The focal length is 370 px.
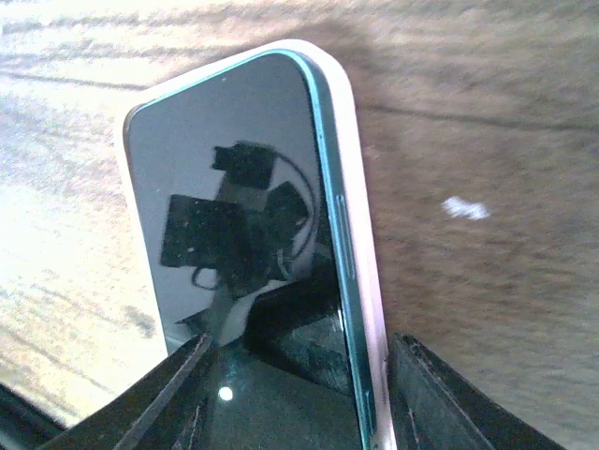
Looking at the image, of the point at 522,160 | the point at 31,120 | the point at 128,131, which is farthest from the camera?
the point at 31,120

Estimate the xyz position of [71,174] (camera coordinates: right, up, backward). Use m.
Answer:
(-0.092, 0.020, -0.148)

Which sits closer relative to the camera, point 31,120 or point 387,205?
point 387,205

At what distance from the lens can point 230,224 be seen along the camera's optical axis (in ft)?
0.320

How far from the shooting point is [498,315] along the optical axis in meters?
0.087

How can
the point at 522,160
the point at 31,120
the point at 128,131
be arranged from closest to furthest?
the point at 522,160
the point at 128,131
the point at 31,120

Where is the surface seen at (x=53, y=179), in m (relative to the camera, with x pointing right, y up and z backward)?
(-0.104, 0.019, -0.154)

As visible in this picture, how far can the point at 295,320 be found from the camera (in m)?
0.093

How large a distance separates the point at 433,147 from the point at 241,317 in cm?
6.7

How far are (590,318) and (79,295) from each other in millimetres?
185

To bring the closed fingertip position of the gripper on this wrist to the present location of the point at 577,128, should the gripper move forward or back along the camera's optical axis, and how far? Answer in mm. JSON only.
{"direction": "back", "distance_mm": 23}

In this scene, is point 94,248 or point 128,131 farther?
point 94,248

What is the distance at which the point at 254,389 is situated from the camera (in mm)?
105

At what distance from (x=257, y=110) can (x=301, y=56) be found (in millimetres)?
16

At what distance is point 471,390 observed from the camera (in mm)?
63

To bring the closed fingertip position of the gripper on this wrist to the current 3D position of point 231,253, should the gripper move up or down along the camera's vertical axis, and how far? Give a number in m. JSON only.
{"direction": "up", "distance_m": 0.027}

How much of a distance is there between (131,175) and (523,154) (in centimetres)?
10.8

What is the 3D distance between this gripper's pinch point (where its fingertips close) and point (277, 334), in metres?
0.009

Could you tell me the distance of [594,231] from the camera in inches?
2.94

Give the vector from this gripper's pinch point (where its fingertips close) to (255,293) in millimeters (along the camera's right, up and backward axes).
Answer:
(-13, 16, -3)

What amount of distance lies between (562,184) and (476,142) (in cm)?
1.9

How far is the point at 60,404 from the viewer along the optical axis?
196 mm

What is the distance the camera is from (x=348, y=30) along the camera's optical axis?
0.287ft

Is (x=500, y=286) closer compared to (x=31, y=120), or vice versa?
(x=500, y=286)

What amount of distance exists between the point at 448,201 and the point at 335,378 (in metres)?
0.051

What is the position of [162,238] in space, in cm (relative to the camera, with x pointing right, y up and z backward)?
(-4.2, -0.4, -11.3)

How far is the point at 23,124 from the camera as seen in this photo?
0.155 m
